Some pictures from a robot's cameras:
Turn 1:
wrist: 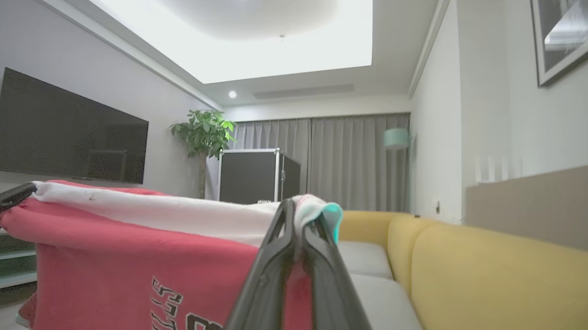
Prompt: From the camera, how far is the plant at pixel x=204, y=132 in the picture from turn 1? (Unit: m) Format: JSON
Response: {"value_m": 3.20}

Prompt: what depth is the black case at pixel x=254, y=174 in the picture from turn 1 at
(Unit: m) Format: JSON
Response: {"value_m": 2.69}

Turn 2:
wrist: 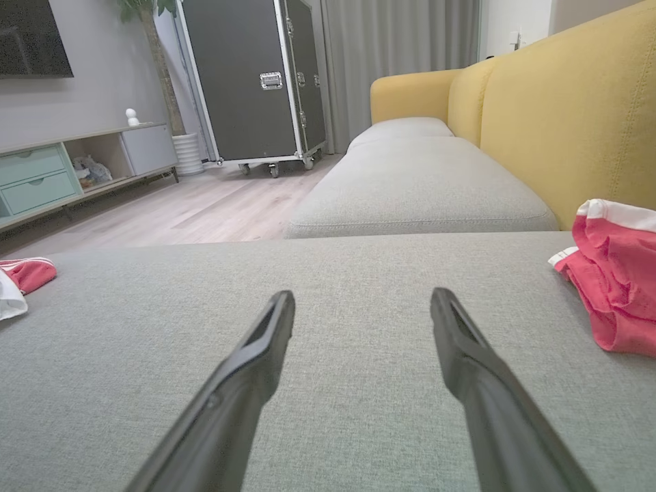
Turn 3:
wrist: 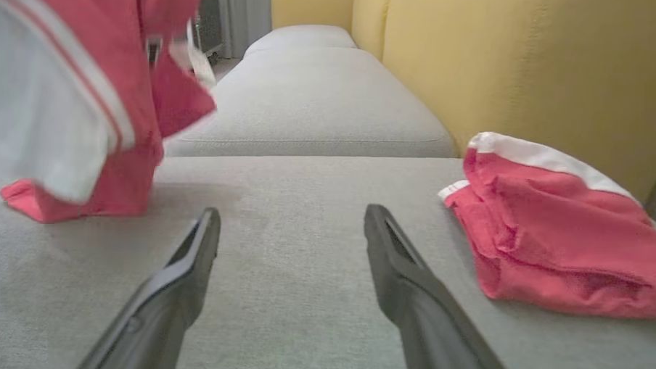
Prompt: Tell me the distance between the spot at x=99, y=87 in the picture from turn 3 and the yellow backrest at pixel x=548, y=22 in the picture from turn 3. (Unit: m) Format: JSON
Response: {"value_m": 0.58}

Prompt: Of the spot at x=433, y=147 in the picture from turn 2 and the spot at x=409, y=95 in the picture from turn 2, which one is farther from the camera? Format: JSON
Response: {"value": "spot at x=409, y=95 in the picture from turn 2"}

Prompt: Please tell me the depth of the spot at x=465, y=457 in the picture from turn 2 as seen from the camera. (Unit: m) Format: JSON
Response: {"value_m": 0.17}

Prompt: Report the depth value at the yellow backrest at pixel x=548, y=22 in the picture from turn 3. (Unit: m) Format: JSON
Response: {"value_m": 0.53}

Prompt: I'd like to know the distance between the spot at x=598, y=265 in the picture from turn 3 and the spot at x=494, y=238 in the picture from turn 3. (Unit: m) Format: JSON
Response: {"value_m": 0.06}

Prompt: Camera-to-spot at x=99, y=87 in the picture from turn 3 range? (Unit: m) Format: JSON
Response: {"value_m": 0.21}

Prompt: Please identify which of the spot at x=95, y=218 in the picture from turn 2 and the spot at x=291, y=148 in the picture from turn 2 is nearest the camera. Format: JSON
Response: {"value": "spot at x=95, y=218 in the picture from turn 2"}

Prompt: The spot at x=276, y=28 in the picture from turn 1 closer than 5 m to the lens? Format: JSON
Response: {"value": true}

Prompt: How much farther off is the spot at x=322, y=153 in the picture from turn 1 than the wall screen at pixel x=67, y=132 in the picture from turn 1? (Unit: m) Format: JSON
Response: {"value_m": 1.74}

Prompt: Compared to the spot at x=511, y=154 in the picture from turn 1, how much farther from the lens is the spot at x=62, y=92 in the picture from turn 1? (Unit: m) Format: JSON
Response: {"value_m": 0.56}

